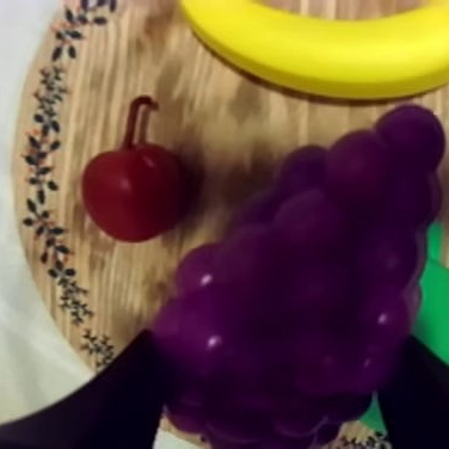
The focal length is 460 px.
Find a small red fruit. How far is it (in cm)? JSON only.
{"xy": [131, 184], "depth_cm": 20.4}
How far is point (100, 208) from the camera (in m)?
0.21
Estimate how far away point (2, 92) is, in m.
0.26
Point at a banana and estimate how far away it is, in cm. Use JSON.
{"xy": [391, 56], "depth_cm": 18.3}
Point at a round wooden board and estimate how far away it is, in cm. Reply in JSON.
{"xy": [121, 51], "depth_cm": 23.2}
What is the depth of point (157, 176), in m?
0.21
